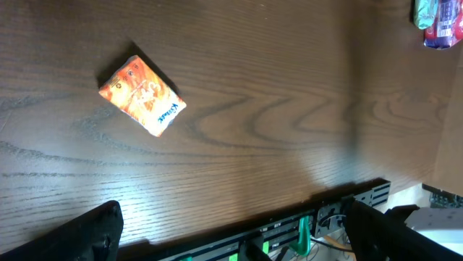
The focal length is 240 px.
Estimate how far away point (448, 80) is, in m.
0.742
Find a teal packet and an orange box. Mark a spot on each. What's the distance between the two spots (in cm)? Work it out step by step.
Teal packet: pixel (425, 20), depth ≈ 52.7 cm
Orange box: pixel (135, 90), depth ≈ 23.3 cm
Gap across the image ≈ 57.2 cm
Depth gap = 52.7 − 23.3 = 29.4 cm
Straight-line distance = √(gap across the image² + depth gap²) = √(57.2² + 29.4²) = 64.3 cm
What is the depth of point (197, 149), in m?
0.319
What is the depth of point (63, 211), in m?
0.249
